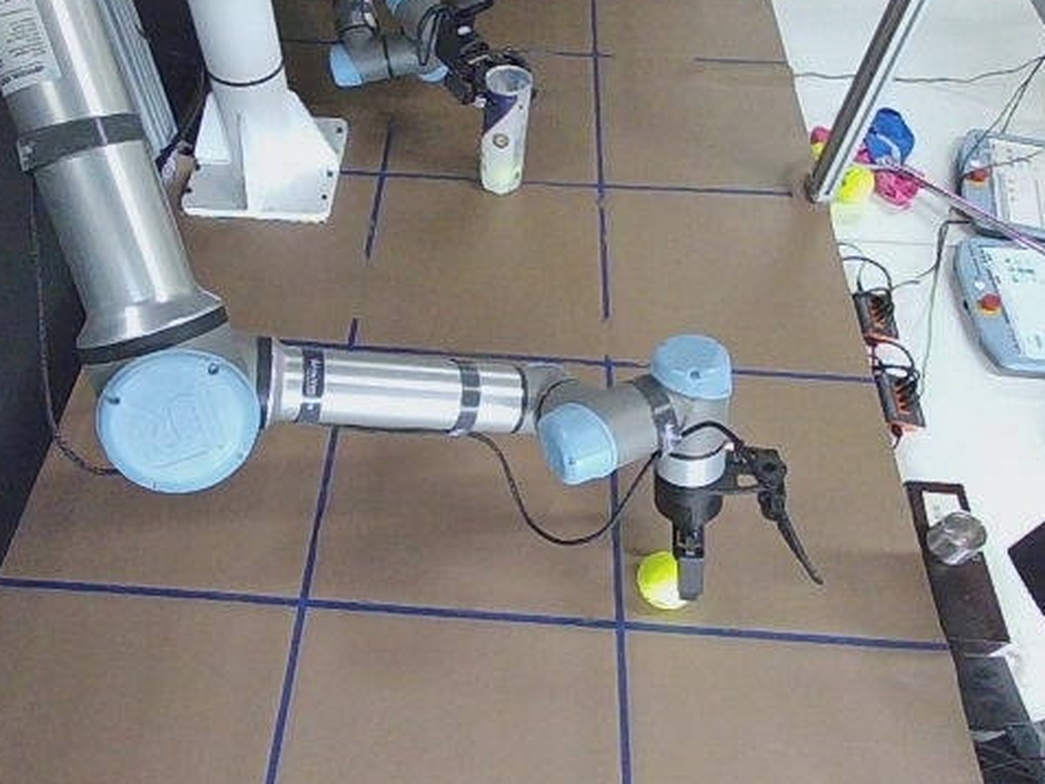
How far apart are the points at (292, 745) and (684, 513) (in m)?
0.52
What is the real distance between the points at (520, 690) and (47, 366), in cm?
64.3
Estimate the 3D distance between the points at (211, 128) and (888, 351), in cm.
122.0
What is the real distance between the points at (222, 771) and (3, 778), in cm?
24.7
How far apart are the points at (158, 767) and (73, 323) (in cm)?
57.0
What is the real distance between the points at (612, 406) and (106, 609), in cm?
69.7
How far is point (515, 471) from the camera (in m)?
1.13
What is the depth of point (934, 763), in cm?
91.6
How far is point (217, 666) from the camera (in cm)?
98.0
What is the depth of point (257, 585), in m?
1.04
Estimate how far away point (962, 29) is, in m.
1.95
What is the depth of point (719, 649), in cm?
99.1
